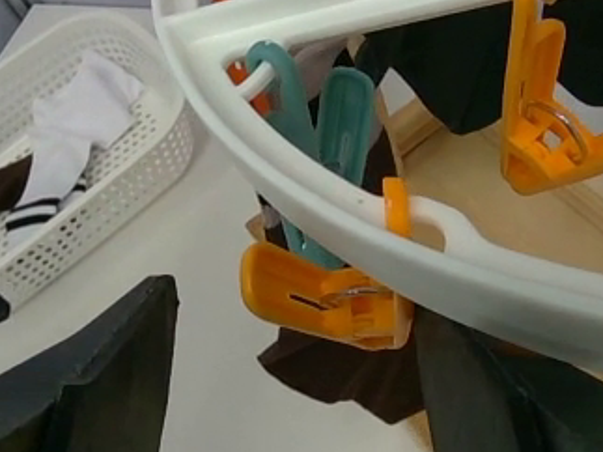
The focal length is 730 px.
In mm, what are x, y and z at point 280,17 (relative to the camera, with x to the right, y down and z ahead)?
(-4, -44, 152)

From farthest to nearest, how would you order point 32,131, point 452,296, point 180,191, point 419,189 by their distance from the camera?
point 32,131 → point 180,191 → point 419,189 → point 452,296

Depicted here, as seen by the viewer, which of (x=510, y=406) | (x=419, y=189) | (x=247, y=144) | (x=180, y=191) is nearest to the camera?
(x=510, y=406)

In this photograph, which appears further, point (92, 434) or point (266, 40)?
point (266, 40)

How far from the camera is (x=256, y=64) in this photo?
0.15m

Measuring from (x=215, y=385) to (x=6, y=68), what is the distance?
0.42 meters

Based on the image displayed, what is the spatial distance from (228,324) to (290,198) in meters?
0.52

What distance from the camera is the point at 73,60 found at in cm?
80.4

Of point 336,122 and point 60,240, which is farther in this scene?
point 60,240

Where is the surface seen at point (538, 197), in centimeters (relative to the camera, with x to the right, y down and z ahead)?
(19.8, -2.4, 61.0)

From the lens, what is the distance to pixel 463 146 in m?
0.66

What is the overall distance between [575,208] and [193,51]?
1.622 feet

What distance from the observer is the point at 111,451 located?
102mm

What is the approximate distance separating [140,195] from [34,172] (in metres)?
0.14

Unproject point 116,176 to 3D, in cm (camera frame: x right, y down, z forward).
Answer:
(-16.3, -4.4, 64.3)

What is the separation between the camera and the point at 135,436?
117 mm

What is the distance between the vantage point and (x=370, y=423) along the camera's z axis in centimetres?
55.8

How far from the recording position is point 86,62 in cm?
80.0

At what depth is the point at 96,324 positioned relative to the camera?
4.68 inches

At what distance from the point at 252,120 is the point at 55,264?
59.0cm

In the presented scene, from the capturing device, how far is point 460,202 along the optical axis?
627mm

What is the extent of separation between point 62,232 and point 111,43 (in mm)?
246
